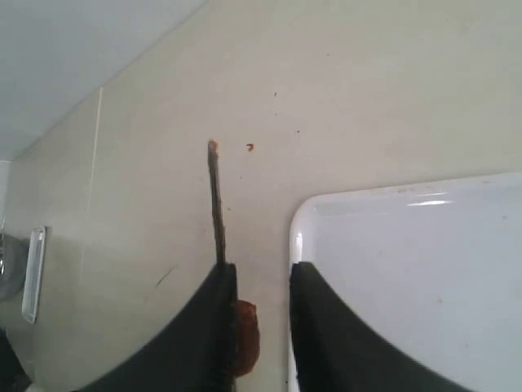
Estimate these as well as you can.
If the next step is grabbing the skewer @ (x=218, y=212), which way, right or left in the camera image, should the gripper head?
left
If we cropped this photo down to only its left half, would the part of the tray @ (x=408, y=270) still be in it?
no
